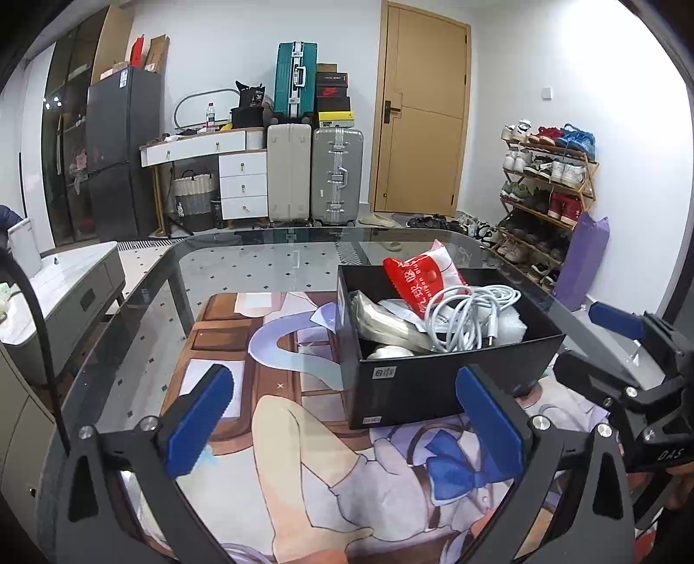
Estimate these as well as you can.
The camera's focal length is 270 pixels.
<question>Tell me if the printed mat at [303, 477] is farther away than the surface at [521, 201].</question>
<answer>no</answer>
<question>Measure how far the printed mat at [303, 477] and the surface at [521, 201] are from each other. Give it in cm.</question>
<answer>183.0 centimeters</answer>
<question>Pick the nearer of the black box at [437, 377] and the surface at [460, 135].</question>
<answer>the black box at [437, 377]</answer>
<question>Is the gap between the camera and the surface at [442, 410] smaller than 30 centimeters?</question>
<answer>yes</answer>
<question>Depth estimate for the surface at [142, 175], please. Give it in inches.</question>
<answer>57.2 inches</answer>
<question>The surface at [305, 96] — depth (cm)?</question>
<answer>143.5 centimeters</answer>
